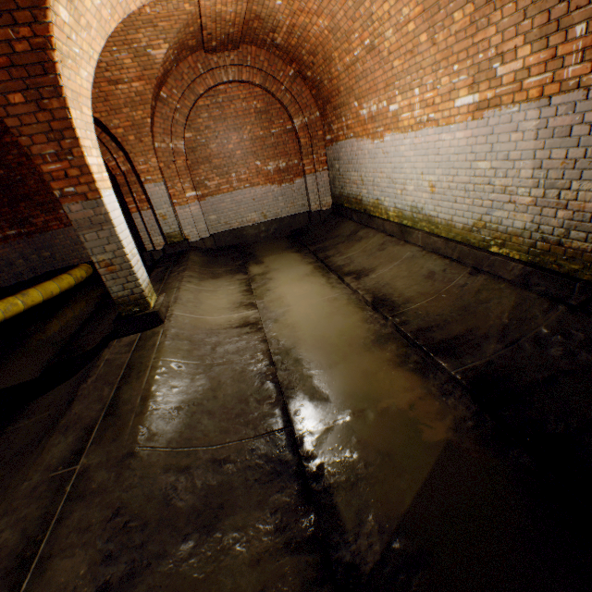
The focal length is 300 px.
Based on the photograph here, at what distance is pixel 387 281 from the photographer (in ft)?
16.1

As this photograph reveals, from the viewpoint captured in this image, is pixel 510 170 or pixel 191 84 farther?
pixel 191 84

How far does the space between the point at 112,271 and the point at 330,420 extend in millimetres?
3381

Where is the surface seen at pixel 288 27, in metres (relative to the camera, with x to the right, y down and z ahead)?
(-0.16, -5.30, 5.84)

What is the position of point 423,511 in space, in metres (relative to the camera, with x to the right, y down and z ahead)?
(0.88, 1.48, 2.04)

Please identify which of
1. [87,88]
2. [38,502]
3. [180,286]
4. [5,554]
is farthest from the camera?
[180,286]

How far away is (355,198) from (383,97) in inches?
101

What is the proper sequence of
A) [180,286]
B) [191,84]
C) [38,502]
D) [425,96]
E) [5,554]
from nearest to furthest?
[5,554], [38,502], [425,96], [180,286], [191,84]

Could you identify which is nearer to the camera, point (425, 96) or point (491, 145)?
point (491, 145)

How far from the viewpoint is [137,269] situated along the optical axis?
4.14 m

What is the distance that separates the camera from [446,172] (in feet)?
14.0

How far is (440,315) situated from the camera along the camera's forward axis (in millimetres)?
3748

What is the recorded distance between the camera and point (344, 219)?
26.3ft

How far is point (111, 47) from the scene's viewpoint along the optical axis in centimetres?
547

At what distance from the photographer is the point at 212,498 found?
7.17 ft

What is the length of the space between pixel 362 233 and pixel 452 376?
14.7ft

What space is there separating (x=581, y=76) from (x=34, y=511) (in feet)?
17.6

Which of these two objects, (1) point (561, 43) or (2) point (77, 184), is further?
(2) point (77, 184)

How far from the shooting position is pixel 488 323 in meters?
3.34

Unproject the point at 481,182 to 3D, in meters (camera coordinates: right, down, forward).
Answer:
(2.35, -1.43, 3.74)

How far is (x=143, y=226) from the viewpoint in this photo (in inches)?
326

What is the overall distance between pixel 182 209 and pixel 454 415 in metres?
7.97

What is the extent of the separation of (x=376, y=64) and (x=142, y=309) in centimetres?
541
